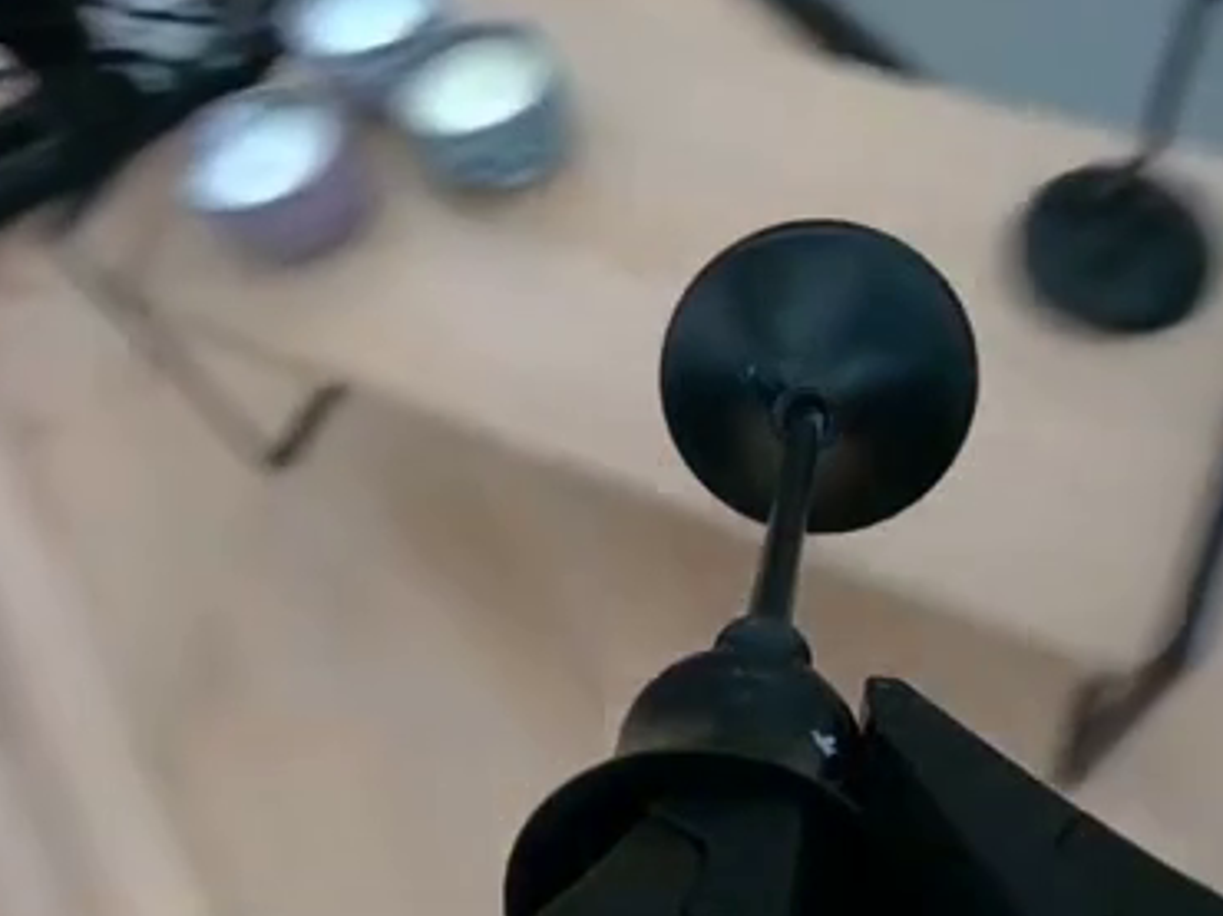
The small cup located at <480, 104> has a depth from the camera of 0.385 m.
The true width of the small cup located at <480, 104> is 0.065 m.
